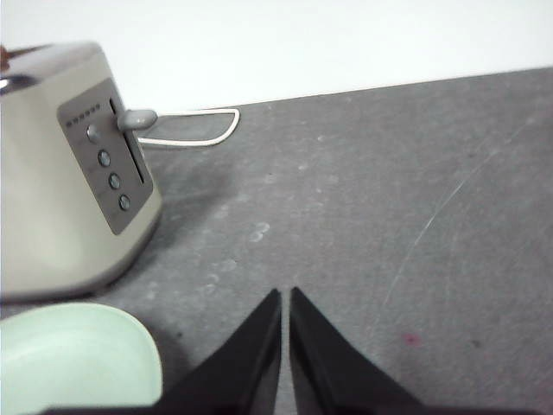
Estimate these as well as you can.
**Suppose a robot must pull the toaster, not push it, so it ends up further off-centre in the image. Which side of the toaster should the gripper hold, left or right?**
Left

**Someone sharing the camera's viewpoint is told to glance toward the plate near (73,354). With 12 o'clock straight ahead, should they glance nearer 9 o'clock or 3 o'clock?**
9 o'clock

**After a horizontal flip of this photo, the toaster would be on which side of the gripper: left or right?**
Right

